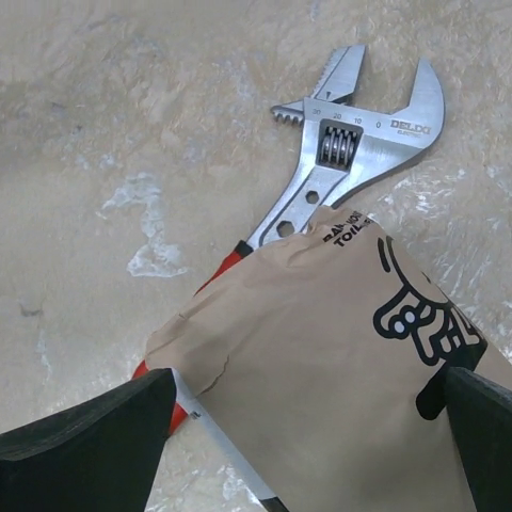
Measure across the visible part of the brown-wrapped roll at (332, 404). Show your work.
Physical span ~ 9.2 cm
Endpoints: (258, 474), (447, 298)
Span in the image = sqrt((447 - 258)**2 + (474 - 298)**2) = 258 px
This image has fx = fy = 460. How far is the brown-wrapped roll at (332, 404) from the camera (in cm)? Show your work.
Depth = focal length * physical span / span in the image = 460 * 9.2 / 258 = 16.4 cm
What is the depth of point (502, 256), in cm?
23.0
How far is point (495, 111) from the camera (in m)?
0.231
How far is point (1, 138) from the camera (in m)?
0.254
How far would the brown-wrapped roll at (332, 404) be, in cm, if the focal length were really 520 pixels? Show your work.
Depth = focal length * physical span / span in the image = 520 * 9.2 / 258 = 18.5 cm
